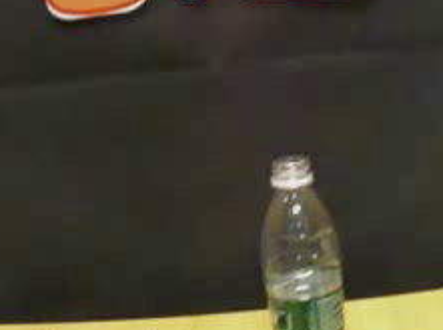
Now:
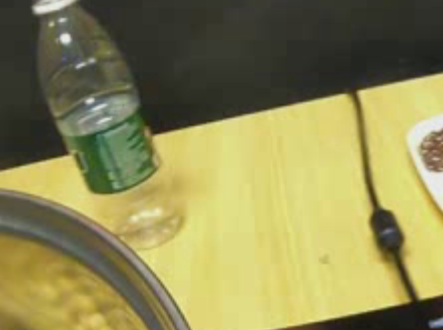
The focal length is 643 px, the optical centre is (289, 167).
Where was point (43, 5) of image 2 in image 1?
[281, 179]
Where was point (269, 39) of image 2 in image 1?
[403, 228]
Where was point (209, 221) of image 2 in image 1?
out of view
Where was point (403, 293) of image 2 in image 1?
out of view
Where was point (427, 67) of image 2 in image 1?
out of view
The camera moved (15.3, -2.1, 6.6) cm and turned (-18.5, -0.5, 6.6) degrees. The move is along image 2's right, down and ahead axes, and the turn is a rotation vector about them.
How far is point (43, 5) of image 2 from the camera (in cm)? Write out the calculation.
In image 1: (281, 179)
Lens distortion: too large to triangulate
Depth ≈ 39.0 cm
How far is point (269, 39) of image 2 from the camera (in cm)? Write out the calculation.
In image 1: (403, 228)
Lens distortion: too large to triangulate
Depth ≈ 64.5 cm
